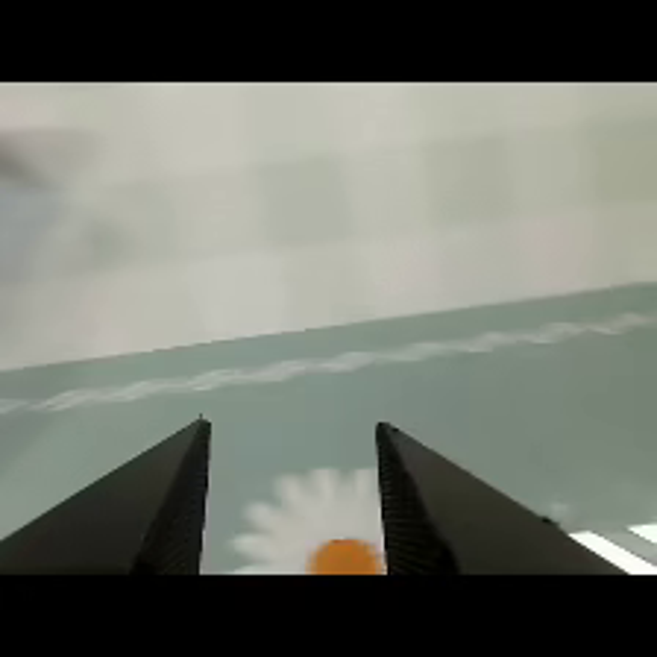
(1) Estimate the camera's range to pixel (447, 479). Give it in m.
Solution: 0.092 metres
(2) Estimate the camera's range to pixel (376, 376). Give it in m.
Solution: 0.349 metres
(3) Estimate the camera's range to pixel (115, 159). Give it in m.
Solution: 0.308 metres
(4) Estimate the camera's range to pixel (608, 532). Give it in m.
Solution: 0.381 metres
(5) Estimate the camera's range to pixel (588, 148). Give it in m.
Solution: 0.331 metres
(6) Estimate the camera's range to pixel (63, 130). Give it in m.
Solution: 0.301 metres
